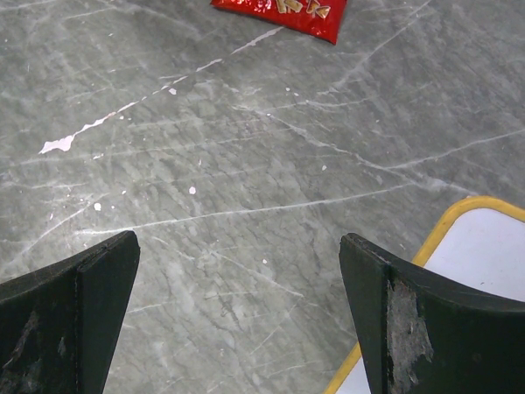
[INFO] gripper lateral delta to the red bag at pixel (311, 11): 0.066 m to the right
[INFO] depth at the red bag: 0.362 m
